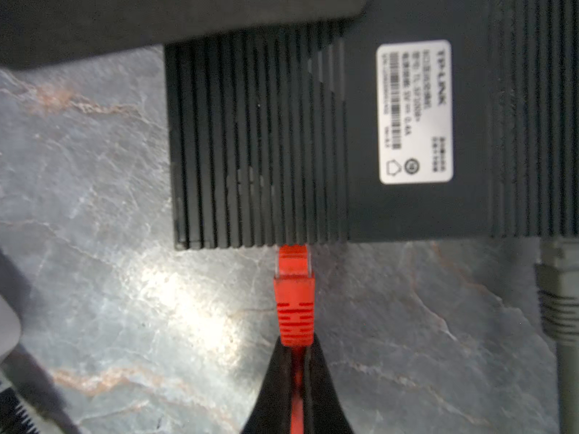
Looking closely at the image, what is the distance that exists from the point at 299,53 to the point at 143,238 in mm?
88

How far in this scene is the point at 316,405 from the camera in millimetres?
63

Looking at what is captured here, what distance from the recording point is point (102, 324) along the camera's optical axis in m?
0.106

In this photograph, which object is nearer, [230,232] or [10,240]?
[230,232]

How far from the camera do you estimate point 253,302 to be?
0.329 ft

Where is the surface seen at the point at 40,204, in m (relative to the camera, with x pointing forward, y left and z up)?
(0.105, 0.104, 0.005)

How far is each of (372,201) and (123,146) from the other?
0.324ft

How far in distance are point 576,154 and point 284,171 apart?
0.078 meters

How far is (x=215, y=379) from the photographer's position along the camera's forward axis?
0.104 m

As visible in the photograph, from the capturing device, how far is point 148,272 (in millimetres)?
103

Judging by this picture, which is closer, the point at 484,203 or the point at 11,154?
the point at 484,203

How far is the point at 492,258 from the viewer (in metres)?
0.091

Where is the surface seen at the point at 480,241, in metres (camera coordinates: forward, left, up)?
(0.091, -0.073, -0.009)

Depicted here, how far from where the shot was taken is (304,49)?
0.065m

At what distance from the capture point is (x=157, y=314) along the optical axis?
0.104 meters

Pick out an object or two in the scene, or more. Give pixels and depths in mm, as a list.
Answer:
- red plug (295,297): 75 mm
- grey plug (568,300): 73 mm

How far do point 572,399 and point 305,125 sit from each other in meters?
0.114

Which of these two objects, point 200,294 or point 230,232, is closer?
point 230,232
